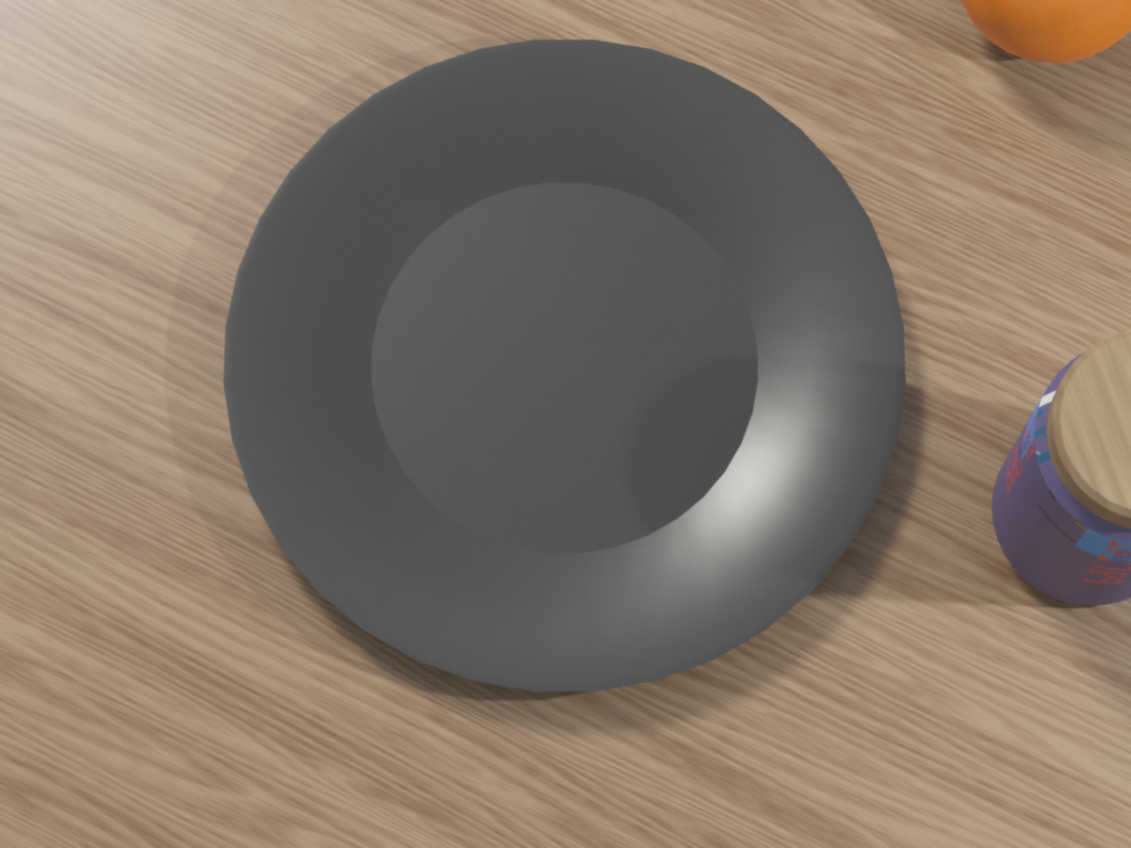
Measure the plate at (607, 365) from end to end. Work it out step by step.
Real size ≈ 22.9 cm
Endpoints: (224, 365), (904, 365)
Apparent size = 904 - 224 = 680 px
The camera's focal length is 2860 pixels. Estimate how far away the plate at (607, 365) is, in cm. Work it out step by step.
Distance from the camera = focal length * real size / apparent size = 2860 * 22.9 / 680 = 96.3 cm
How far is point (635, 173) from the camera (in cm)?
99.1
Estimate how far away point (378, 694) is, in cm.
94.8
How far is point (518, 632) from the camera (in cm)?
94.1
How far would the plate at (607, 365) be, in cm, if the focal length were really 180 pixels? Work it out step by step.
Distance from the camera = focal length * real size / apparent size = 180 * 22.9 / 680 = 6.1 cm
